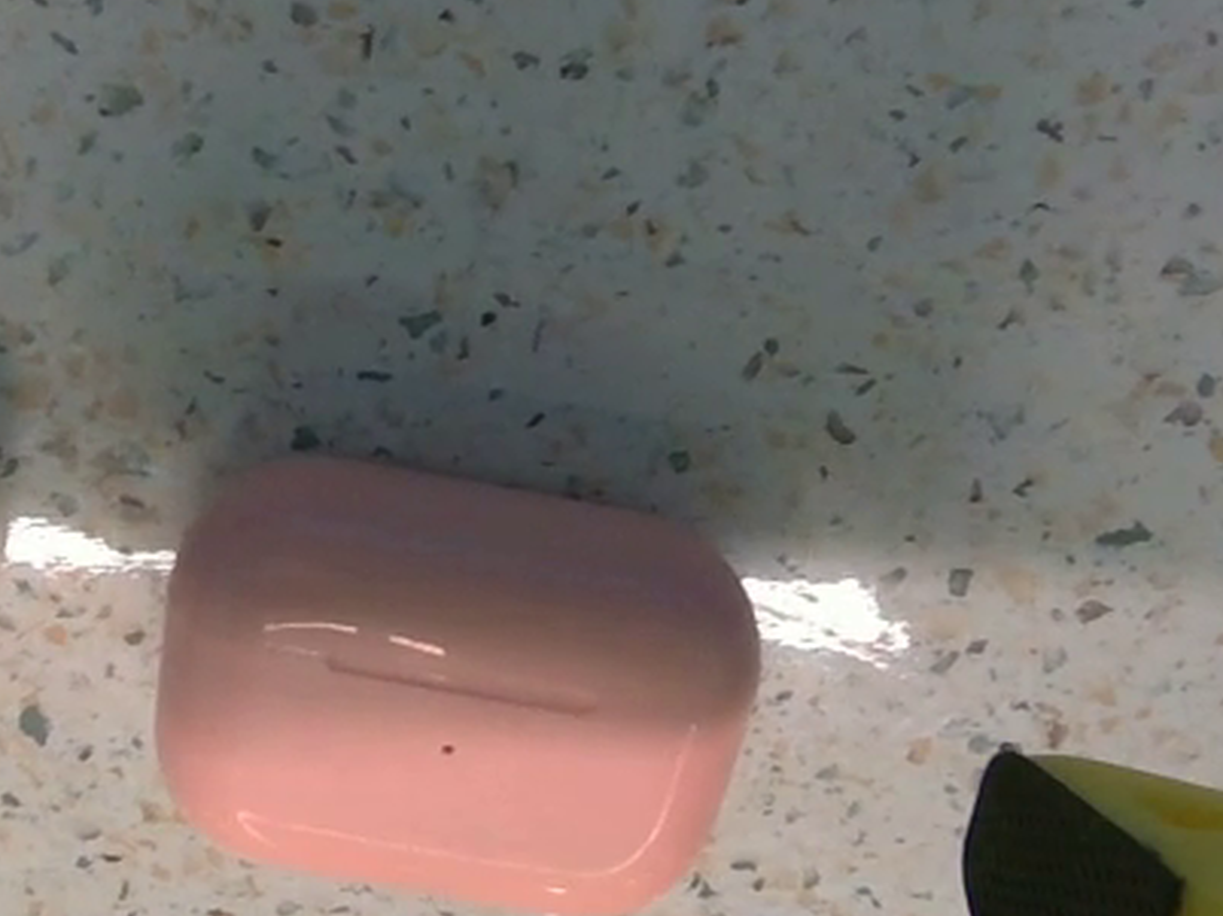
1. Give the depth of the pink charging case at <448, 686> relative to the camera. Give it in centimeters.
12.1 centimeters from the camera.
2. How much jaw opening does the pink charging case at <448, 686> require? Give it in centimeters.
Around 5.9 centimeters, I'd say.
